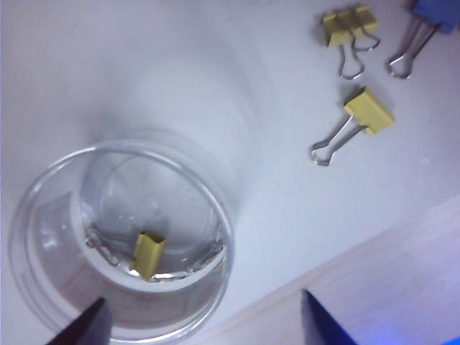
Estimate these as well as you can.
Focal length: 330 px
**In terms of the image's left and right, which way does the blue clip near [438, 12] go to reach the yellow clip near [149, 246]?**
left

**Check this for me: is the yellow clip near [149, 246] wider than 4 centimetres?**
No.

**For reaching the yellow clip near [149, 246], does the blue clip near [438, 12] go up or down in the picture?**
down

